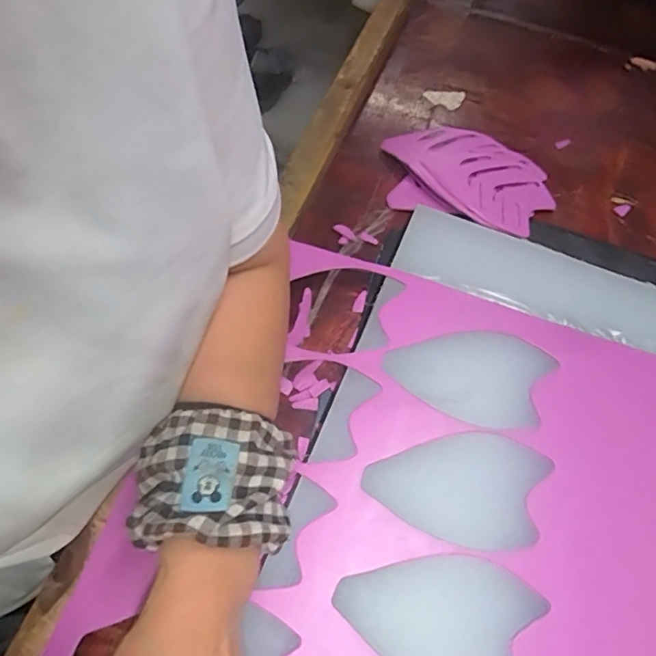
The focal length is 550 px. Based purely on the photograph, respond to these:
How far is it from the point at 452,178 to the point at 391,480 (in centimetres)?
29.2

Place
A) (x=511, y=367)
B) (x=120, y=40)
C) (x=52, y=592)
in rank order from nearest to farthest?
(x=120, y=40) < (x=52, y=592) < (x=511, y=367)

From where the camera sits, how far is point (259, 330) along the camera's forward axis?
0.331 metres

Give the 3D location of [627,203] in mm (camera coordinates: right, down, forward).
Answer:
(297, -124, 540)

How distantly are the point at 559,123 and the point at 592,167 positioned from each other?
0.064 m

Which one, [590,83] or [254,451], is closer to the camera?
[254,451]

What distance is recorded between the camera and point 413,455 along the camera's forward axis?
387 mm

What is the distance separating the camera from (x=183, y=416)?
0.957 ft

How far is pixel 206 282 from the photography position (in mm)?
250

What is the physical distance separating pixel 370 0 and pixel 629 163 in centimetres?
62.6

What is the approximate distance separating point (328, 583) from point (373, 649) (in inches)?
1.81

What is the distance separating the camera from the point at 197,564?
10.38 inches

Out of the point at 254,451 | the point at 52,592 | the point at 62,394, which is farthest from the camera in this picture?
the point at 52,592

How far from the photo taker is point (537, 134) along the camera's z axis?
0.580 m

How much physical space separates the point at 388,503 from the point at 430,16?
1.914 ft

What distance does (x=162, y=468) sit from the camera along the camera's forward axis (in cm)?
27.9

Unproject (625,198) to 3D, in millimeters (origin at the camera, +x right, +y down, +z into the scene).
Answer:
(296, -129, 542)

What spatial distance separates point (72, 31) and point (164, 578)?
230 millimetres

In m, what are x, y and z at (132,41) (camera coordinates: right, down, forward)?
(-0.065, -0.095, 0.181)

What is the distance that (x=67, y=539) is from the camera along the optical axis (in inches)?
13.59

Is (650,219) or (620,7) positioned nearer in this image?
(650,219)

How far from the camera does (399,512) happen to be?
14.67 inches

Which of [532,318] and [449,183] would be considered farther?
[449,183]
